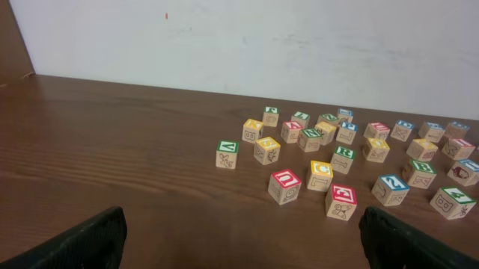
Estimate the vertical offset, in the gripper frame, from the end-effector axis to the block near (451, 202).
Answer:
down: 145 mm
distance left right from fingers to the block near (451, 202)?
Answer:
right: 275 mm
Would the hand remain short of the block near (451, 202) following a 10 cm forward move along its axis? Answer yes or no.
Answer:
yes
